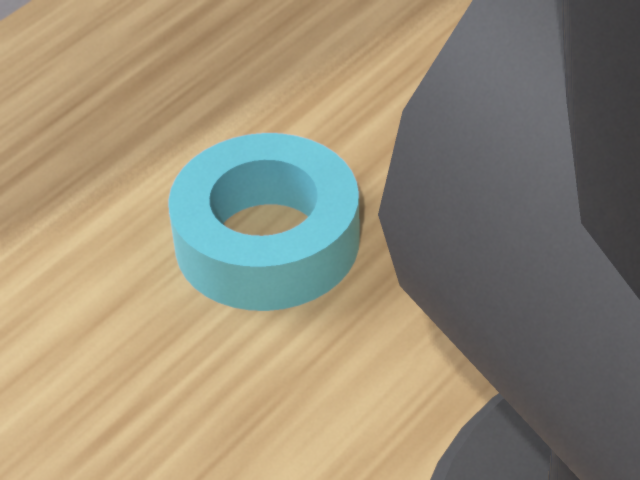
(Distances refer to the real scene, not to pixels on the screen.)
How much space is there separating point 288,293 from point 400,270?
143 millimetres

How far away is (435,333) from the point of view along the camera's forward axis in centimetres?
42.4

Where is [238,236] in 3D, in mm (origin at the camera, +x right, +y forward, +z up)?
(-23, 427, 1)

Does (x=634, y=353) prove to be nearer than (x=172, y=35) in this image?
Yes

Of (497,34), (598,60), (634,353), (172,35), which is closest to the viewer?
(598,60)

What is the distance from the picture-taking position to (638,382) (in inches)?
8.97

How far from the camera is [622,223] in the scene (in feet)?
0.715

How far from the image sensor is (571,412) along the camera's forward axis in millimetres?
243

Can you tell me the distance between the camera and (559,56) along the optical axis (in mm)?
242

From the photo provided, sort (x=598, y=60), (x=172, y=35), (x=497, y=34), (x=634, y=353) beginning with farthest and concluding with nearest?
(x=172, y=35)
(x=497, y=34)
(x=634, y=353)
(x=598, y=60)

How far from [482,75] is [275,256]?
177 millimetres

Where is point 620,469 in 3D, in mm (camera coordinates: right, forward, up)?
(48, 237, -37)

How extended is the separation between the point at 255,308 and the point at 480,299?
18.1 centimetres

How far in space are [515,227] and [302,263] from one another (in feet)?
0.594

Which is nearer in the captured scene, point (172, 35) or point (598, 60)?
point (598, 60)

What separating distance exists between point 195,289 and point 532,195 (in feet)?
0.691

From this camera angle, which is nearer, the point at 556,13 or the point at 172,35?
the point at 556,13

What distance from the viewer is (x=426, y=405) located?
0.406m

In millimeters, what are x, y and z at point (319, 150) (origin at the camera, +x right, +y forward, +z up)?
(0, 451, 27)

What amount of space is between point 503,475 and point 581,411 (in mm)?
110

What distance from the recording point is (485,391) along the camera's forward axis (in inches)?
16.08

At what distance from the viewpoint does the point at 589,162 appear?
219 millimetres

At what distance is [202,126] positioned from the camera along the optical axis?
489 millimetres
